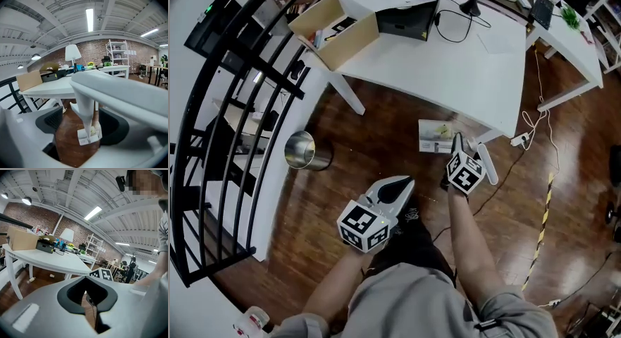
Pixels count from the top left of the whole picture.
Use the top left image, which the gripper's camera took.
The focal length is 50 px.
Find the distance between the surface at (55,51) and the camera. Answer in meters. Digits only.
2.785

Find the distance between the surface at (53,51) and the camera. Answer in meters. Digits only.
2.816

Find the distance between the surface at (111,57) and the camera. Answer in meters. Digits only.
2.607

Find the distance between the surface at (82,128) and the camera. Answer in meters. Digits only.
0.627

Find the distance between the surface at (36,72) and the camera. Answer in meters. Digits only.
0.331

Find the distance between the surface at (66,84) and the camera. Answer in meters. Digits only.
0.217

